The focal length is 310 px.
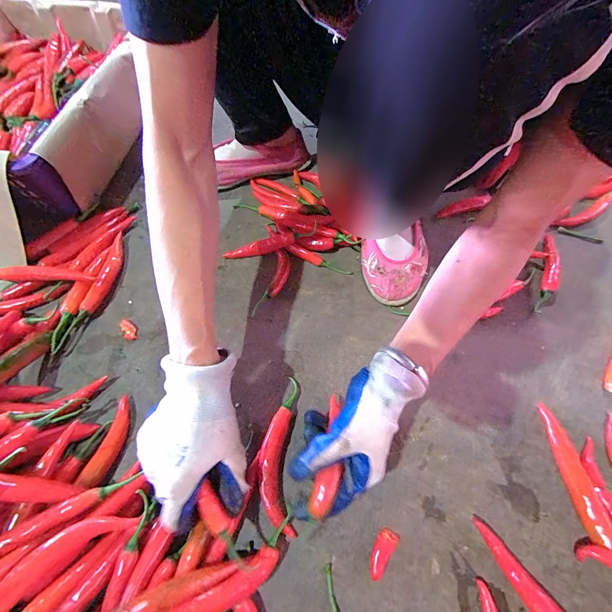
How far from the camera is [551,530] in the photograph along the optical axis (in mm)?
315

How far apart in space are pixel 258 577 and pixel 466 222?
1.775 ft

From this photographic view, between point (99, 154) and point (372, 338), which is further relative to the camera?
point (99, 154)

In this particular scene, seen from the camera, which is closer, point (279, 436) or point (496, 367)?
point (279, 436)

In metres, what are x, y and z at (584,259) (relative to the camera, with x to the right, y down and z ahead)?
(0.438, -0.073, 0.494)

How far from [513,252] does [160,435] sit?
1.233 ft

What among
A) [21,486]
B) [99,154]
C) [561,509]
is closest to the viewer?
[21,486]

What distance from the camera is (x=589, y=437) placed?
357 mm

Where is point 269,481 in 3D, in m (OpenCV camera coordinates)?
(-0.037, 0.179, 0.320)

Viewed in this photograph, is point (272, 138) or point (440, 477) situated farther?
point (272, 138)

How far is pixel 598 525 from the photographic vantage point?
30.4 cm

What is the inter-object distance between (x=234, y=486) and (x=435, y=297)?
269 mm

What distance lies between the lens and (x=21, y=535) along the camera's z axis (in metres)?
0.272

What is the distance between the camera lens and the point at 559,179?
0.239 m

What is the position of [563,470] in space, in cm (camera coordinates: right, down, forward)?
(27.7, 17.7, 33.7)

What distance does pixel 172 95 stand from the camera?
9.75 inches

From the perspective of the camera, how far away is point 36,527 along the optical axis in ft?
0.905

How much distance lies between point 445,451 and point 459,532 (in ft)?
0.242

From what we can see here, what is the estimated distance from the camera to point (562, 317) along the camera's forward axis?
0.438 m

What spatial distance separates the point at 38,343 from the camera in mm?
379

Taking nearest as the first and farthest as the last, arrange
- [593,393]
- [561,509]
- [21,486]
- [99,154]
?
[21,486], [561,509], [593,393], [99,154]

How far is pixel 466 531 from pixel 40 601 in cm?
38.0

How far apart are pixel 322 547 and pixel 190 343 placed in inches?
9.22
